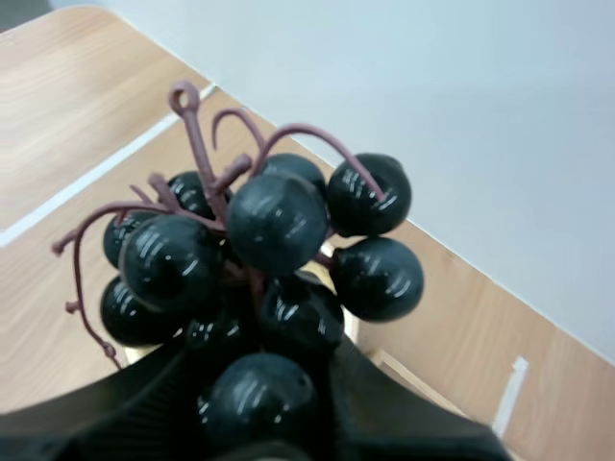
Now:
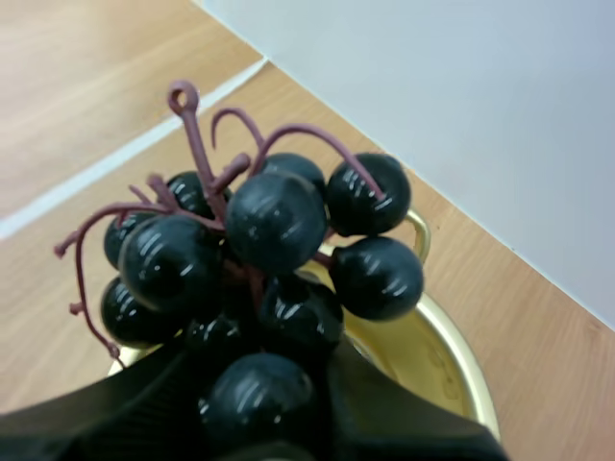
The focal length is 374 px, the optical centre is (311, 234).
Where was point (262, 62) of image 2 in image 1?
[211, 88]
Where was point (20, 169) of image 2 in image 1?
[38, 175]
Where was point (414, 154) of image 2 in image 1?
[324, 149]
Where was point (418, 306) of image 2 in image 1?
hidden
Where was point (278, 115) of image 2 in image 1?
[225, 126]
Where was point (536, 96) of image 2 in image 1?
[382, 108]
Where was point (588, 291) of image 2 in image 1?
[443, 234]
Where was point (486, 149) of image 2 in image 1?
[365, 142]
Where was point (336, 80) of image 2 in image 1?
[265, 99]
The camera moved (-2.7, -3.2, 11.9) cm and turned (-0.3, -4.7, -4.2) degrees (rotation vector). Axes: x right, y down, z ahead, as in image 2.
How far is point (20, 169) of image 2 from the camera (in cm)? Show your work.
Same point in image 1: (38, 175)
Lens distortion: small
Without the rotation = (38, 175) rotated by (0.3, 4.7, 4.2) degrees = (87, 158)
Disparity in x = 87 - 20 = 67 px
Pixels from centre = 87 - 311 = -224 px
Depth = (focal length × move right - pixels from centre × move ahead) / disparity = (374 × (-2.7) - (-224) × 11.9) / 67 = (-1009.8 - (-2665.6)) / 67 = 1655.8 / 67 = 24.7 cm
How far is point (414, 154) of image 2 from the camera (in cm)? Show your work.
Same point in image 1: (324, 149)
Lens distortion: small
Without the rotation = (324, 149) rotated by (0.3, 4.7, 4.2) degrees = (361, 149)
Disparity in x = 361 - 414 = -53 px
Pixels from centre = 361 - 311 = 50 px
Depth = (focal length × move right - pixels from centre × move ahead) / disparity = (374 × (-2.7) - 50 × 11.9) / (-53) = (-1009.8 - 595) / (-53) = -1604.8 / (-53) = 30.3 cm
